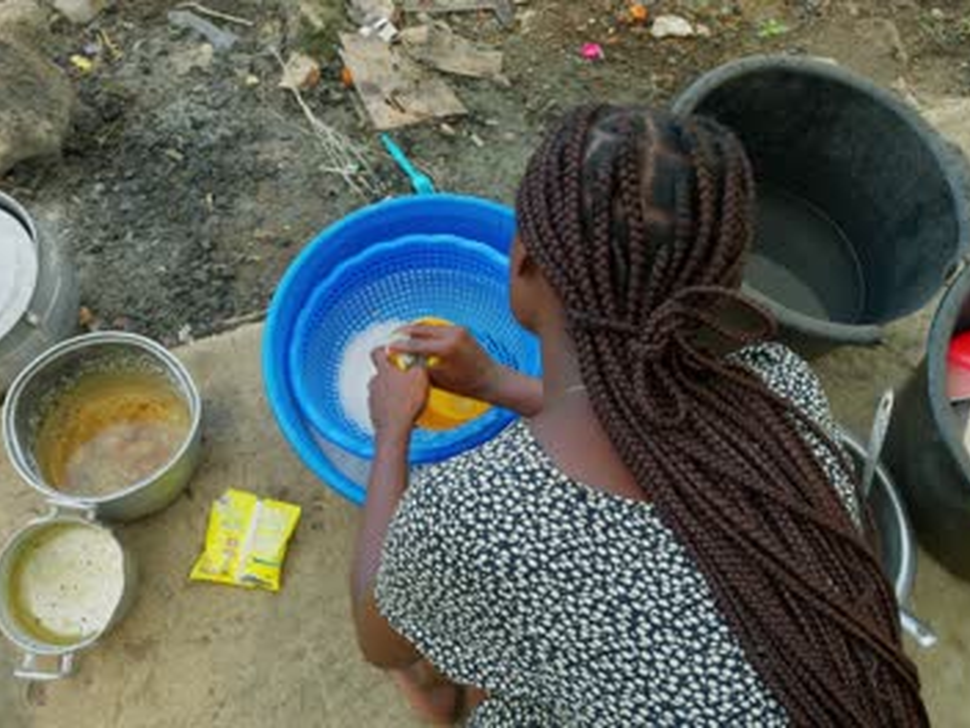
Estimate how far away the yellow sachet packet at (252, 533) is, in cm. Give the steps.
Endpoints: (256, 494), (230, 585)
True size ≈ 22.0 cm
Size in the image = √((256 - 230)² + (585 - 494)²) = 95 px
Focal length ≈ 960 px
Distance from the camera = focal length × true size / size in the image = 960 × 22.0 / 95 = 222.3 cm
